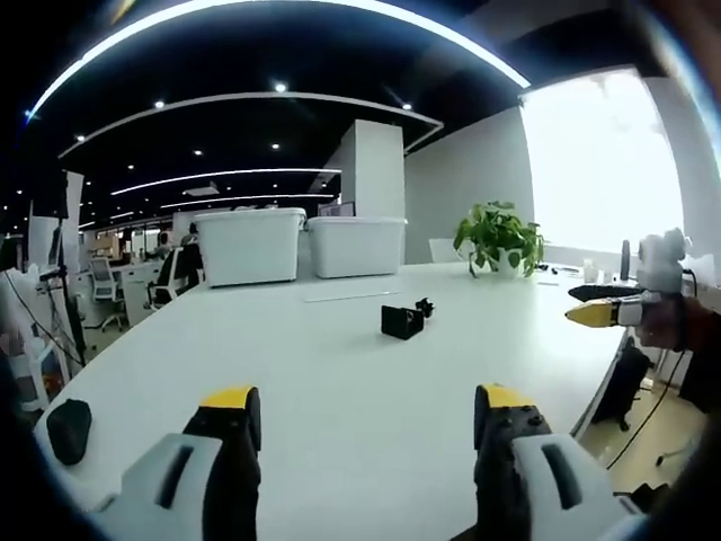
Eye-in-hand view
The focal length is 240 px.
[request] Estimate how far from the lens the spot at pixel column 542, row 266 is.
[A] 1.157 meters
[B] 0.623 meters
[reply] A
[request] What's nearer the camera in this picture, the spot at pixel column 402, row 206 or the spot at pixel column 285, row 356?
[A] the spot at pixel column 402, row 206
[B] the spot at pixel column 285, row 356
[reply] B
[request] What is the distance between the camera and the spot at pixel column 407, row 387?
[A] 0.235 meters
[B] 0.116 meters
[reply] A
[request] How far would I have to move to get from the spot at pixel column 285, row 356 to the spot at pixel column 276, row 244 in a straight line?
[A] 0.301 meters
[B] 0.597 meters
[reply] B
[request] Estimate the camera's range to the spot at pixel column 359, row 99.
[A] 0.492 meters
[B] 2.522 meters
[C] 1.463 meters
[D] 0.849 meters
[reply] B
[request] Could you work out the distance between the spot at pixel column 359, row 99 and the spot at pixel column 275, row 141?
[A] 2.014 meters
[B] 4.686 meters
[C] 1.321 meters
[D] 3.072 meters
[reply] A
